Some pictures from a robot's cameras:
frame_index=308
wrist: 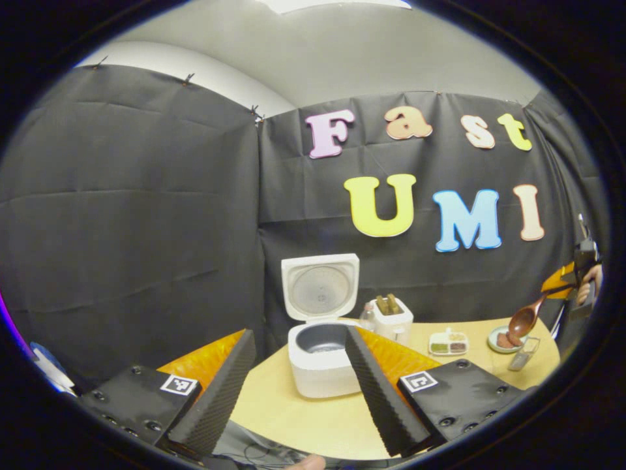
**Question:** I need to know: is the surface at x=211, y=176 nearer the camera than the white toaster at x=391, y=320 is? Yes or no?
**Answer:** No.

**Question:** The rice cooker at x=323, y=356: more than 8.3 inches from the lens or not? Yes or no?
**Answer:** Yes.

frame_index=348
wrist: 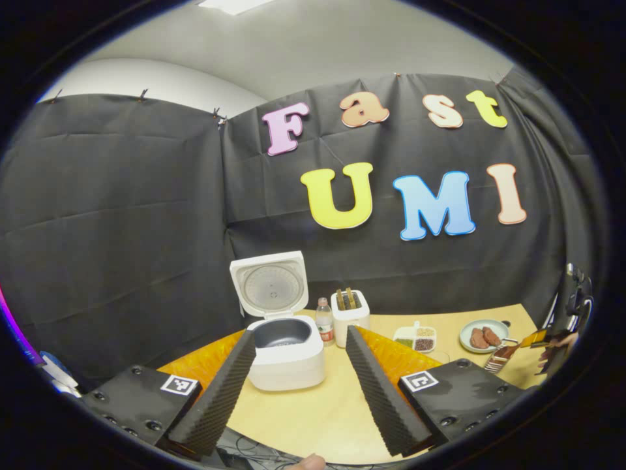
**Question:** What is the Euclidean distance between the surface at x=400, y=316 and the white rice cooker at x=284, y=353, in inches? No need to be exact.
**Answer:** ~23 inches.

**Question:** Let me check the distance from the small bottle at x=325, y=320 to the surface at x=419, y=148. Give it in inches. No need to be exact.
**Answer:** ~37 inches.

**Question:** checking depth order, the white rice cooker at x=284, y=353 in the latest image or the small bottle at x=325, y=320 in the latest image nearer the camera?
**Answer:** The white rice cooker.

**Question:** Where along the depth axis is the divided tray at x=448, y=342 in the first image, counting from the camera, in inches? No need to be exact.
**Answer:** ~23 inches.

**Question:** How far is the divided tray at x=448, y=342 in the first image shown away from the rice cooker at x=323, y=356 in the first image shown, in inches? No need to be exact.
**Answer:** ~21 inches.

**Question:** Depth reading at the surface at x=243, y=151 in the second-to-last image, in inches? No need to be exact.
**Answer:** ~45 inches.

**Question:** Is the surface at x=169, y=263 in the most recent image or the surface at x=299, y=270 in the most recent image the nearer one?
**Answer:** The surface at x=299, y=270 in the most recent image.

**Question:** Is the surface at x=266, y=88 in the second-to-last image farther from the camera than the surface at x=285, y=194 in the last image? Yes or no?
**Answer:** Yes.

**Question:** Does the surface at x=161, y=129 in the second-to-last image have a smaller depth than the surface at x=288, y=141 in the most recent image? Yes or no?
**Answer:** Yes.

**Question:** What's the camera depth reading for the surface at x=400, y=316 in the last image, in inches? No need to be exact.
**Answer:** ~32 inches.

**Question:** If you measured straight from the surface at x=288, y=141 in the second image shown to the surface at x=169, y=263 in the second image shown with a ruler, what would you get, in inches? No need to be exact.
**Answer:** ~38 inches.

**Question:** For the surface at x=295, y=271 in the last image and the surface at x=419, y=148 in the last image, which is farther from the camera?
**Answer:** The surface at x=419, y=148 in the last image.

